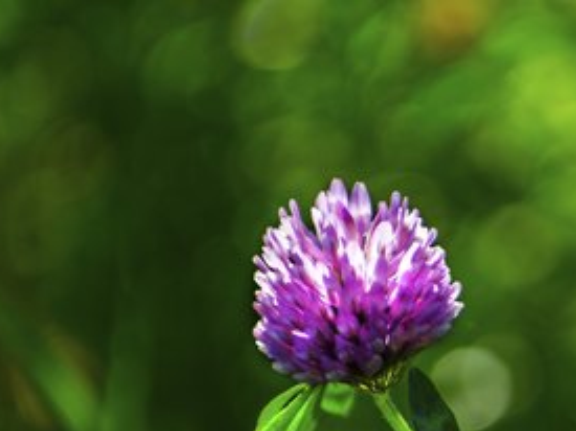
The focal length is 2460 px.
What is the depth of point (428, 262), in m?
0.323
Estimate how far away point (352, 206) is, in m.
0.327
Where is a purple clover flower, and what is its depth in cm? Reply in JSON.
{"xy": [350, 289], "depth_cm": 31.9}
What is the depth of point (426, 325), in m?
0.319
